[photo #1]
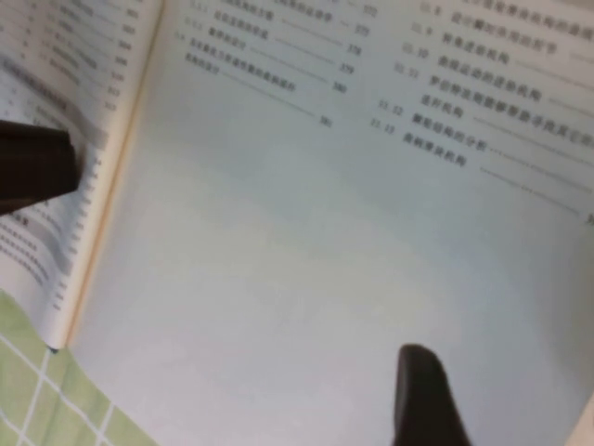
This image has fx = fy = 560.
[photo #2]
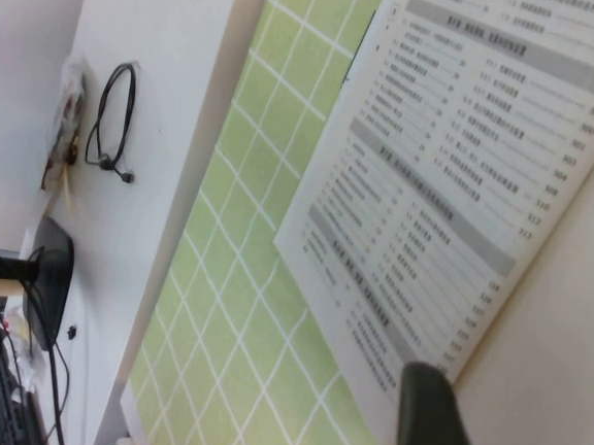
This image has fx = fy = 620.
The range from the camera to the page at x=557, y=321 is 211 mm.
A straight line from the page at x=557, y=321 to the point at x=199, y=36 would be 356 mm long.
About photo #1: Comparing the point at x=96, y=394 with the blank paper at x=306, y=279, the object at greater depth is the point at x=96, y=394.
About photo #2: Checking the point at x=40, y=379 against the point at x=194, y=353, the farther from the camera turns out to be the point at x=40, y=379.
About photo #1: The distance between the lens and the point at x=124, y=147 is 212 mm.
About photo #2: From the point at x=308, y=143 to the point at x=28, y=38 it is 577 mm.
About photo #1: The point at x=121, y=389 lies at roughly 230 mm from the camera.
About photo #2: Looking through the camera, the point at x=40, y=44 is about 793 mm away.
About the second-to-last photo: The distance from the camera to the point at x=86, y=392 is 250 mm.
